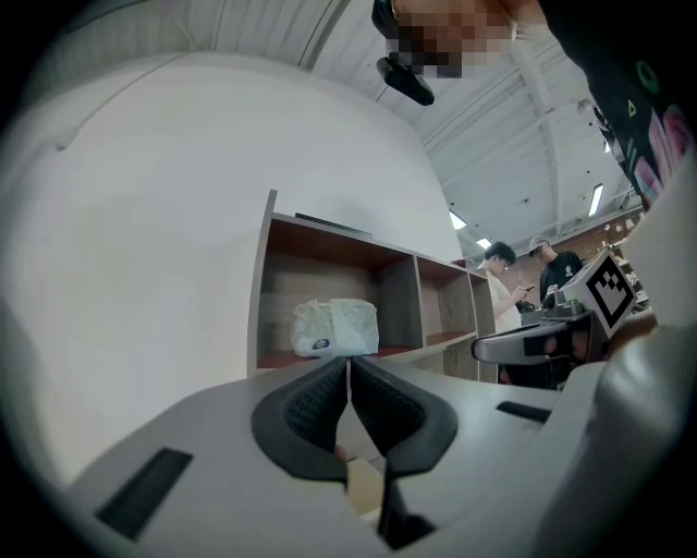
[request] Along the viewing direction, how far away is pixel (415, 291)? No need to be exact.
[reply] around 35 centimetres
[request] Work out how far pixel (220, 358) is from the camera's viewpoint. No need to be exact.
[reply] around 25 centimetres
[request] Say the depth of pixel (236, 344). No need to be exact.
[reply] around 28 centimetres
[request] Find the depth of pixel (234, 204). No need to be exact.
[reply] around 32 centimetres
[request] I want to know how far pixel (401, 155) is from the camera. No need to be exact.
[reply] around 78 centimetres
[request] Quick one: depth of pixel (222, 211)? No need to be exact.
[reply] around 30 centimetres
[request] How far off is pixel (200, 215) from whoever took this picture? No need to be exact.
[reply] around 28 centimetres
[request] Please determine how far apart pixel (222, 211) and pixel (234, 204) are. No need to be exact.
[reply] around 3 centimetres
